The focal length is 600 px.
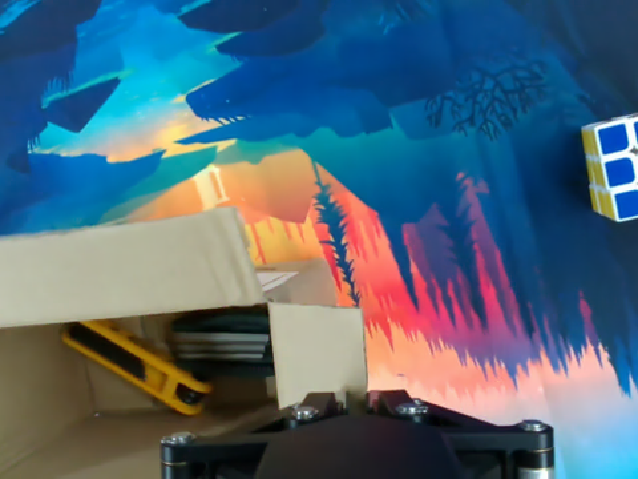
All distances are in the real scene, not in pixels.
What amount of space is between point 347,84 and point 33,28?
23.4cm

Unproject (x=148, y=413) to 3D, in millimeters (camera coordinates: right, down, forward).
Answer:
(-123, 125, 444)

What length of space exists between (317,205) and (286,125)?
59 mm

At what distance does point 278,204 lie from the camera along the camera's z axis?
0.433 m

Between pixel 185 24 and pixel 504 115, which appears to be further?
pixel 185 24

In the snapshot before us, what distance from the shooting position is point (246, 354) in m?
0.427

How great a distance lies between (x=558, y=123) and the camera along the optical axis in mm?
377

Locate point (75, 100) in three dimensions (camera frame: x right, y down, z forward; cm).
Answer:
(-17.7, -10.1, 45.5)

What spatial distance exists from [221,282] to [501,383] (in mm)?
240

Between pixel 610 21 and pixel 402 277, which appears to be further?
pixel 402 277

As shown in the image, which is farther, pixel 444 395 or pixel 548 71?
pixel 444 395

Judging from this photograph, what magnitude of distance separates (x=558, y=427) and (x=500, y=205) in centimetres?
16.4

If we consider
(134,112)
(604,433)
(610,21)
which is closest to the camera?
(610,21)

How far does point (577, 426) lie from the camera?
410 millimetres

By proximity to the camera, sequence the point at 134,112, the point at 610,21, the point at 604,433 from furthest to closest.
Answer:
the point at 134,112 → the point at 604,433 → the point at 610,21

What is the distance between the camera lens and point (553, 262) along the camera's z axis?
1.291 feet

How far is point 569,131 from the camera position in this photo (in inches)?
14.81

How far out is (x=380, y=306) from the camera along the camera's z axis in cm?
42.9

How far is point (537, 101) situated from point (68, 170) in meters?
0.341

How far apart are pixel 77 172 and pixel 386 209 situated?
23.3 centimetres

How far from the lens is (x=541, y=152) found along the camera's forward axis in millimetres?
383

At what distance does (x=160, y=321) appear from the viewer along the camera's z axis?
0.446 m

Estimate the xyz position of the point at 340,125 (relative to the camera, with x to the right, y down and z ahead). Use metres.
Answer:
(0.015, -0.078, 0.411)
